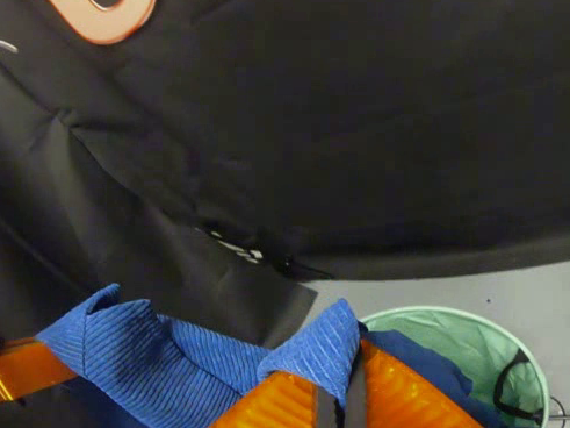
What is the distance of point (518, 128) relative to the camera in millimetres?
582

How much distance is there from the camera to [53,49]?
63.9 centimetres

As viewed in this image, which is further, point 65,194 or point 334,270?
point 334,270

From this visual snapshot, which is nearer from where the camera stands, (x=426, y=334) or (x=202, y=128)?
(x=426, y=334)

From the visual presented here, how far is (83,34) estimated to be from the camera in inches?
24.01

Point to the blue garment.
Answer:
(144, 365)

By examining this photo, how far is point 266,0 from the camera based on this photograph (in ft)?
1.70

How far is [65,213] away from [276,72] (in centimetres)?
80.7

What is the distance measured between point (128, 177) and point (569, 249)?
1.22 meters

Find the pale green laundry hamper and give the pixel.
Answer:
(486, 354)

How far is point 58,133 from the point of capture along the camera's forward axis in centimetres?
80.0

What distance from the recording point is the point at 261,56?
60.9 cm

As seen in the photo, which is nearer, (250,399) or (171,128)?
(250,399)

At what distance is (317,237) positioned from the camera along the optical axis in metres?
1.08

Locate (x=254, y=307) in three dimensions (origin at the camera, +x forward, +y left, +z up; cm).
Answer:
(127.9, 11.2, -37.5)

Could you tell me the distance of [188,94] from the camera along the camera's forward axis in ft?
2.35

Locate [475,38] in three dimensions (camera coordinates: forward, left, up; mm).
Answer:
(472, -296, 314)

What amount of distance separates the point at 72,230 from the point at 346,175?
2.836ft

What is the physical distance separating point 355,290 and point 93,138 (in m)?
1.02
